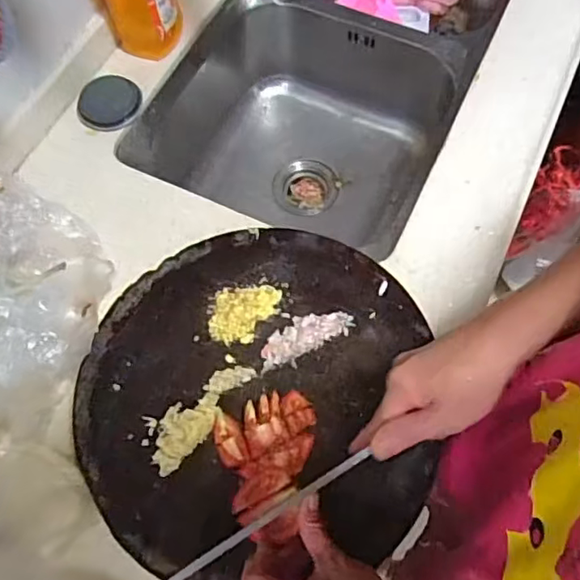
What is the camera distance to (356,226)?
0.967m

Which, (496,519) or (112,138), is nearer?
(496,519)

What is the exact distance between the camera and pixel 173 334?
1.991ft

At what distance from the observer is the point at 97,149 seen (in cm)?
75.4

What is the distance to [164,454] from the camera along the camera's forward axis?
55.2cm

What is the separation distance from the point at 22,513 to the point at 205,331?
0.232 meters

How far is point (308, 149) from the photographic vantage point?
1025 mm

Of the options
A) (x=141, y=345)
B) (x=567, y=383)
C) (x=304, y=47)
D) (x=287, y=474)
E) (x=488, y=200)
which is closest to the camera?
(x=567, y=383)

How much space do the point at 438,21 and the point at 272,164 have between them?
0.420 m

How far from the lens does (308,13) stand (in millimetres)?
903

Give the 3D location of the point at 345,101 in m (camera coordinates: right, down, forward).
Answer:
(0.098, -0.332, 1.003)

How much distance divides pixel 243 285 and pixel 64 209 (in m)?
0.237

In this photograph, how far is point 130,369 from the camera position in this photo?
0.591m

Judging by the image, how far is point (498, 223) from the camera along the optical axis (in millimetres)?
693

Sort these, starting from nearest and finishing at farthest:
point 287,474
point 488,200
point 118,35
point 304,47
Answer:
point 287,474, point 488,200, point 118,35, point 304,47

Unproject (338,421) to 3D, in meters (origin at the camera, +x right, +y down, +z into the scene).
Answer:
(0.048, 0.129, 0.569)

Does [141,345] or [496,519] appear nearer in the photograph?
[496,519]

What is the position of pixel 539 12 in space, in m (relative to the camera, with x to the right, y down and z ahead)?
(0.368, -0.410, 0.836)

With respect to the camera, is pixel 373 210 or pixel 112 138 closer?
pixel 112 138

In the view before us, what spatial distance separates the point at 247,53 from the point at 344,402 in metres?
0.661

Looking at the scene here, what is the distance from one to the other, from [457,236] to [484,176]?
9.2 cm

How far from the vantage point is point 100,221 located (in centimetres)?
69.1

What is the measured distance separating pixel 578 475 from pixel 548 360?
4.35 inches
